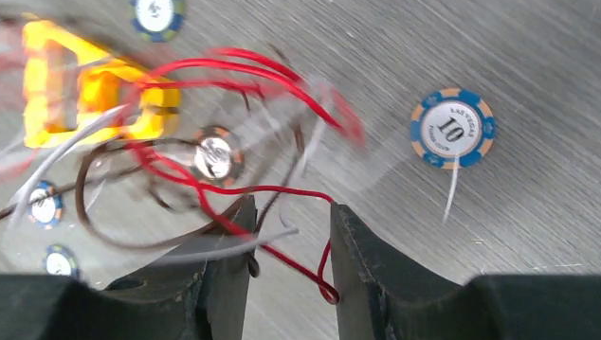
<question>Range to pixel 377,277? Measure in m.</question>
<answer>Close to 0.08 metres.</answer>
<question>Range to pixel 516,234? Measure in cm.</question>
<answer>Roughly 20 centimetres from the viewpoint.</answer>
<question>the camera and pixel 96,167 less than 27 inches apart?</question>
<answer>yes</answer>
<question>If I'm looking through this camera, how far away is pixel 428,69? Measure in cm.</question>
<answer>That's 20 centimetres.</answer>
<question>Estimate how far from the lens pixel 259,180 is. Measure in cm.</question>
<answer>Roughly 25 centimetres.</answer>
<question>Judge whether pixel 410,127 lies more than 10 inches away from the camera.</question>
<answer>no</answer>
